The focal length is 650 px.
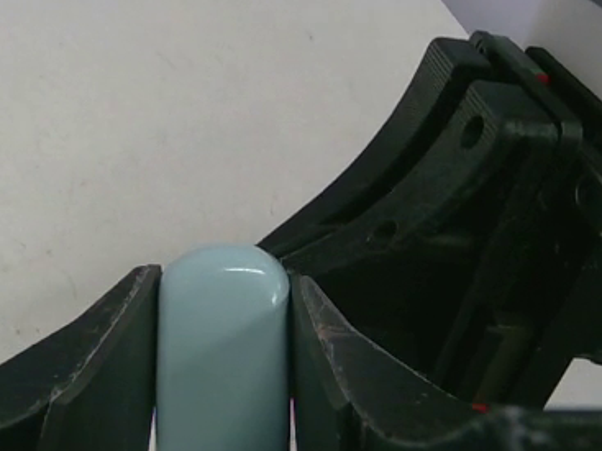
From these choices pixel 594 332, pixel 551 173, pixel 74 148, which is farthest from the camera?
pixel 74 148

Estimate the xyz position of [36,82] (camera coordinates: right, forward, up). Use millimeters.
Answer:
(-198, 466, 107)

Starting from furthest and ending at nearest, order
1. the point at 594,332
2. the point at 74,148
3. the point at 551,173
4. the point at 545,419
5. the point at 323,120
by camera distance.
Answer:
the point at 323,120 → the point at 74,148 → the point at 594,332 → the point at 551,173 → the point at 545,419

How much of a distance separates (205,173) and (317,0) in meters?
0.28

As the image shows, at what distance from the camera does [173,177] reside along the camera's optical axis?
48.1 centimetres

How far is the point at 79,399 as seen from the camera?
0.08 meters

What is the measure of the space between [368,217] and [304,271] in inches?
0.85

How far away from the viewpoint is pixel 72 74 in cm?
48.6

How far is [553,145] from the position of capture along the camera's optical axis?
0.451 ft

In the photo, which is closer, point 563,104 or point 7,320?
point 563,104

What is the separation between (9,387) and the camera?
0.257ft

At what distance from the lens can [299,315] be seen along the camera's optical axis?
0.12 meters

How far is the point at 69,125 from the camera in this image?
46.2cm

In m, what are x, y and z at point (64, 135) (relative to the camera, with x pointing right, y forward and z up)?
(-0.172, 0.456, 0.066)

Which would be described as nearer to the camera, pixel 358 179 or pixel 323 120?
pixel 358 179

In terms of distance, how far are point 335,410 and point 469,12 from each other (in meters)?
0.81

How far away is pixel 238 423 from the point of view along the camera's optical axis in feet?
0.41

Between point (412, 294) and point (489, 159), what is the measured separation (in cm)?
4.7

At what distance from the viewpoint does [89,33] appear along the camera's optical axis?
51.3cm

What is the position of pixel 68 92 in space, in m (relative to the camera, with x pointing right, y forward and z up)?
(-0.177, 0.475, 0.101)

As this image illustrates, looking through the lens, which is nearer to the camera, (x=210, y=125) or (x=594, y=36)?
(x=594, y=36)

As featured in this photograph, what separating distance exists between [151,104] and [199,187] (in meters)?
0.08

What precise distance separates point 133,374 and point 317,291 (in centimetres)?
3.9
